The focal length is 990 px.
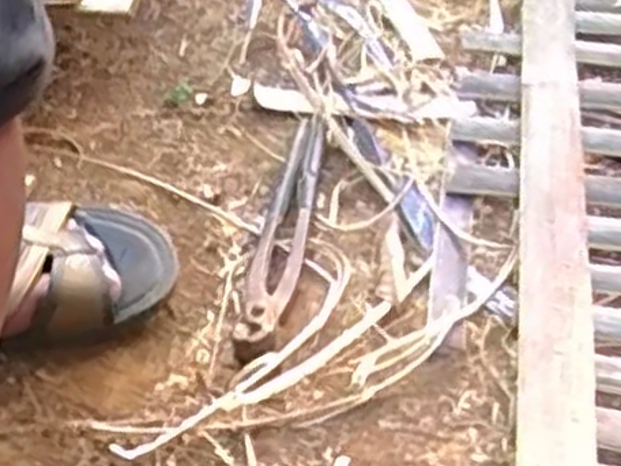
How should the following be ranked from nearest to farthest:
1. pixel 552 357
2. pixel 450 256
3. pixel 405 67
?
pixel 552 357 → pixel 450 256 → pixel 405 67

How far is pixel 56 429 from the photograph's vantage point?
0.57 m

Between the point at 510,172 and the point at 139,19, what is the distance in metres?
0.36

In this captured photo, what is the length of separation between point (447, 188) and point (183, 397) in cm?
24.6

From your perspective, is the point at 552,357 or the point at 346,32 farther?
the point at 346,32

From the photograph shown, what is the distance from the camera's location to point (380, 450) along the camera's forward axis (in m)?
0.57

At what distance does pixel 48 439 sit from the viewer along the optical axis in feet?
1.86

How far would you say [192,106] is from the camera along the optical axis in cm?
77.0

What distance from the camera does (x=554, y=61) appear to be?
776 mm

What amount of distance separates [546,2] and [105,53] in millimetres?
363

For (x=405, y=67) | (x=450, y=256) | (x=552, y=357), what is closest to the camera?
(x=552, y=357)

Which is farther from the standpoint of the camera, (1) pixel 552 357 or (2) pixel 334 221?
(2) pixel 334 221

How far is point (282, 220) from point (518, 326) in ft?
0.60

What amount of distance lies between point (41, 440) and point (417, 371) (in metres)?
0.23

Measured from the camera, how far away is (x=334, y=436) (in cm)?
57.0

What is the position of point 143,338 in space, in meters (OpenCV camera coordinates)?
(-0.104, 0.065, 0.613)

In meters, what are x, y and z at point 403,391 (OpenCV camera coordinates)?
(0.055, 0.094, 0.591)

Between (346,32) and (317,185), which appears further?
(346,32)

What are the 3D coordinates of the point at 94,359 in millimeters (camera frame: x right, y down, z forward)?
(-131, 76, 600)

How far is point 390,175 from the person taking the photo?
69.8cm

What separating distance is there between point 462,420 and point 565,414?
6.0 centimetres

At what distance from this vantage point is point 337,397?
589 mm

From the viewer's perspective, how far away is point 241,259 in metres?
0.66
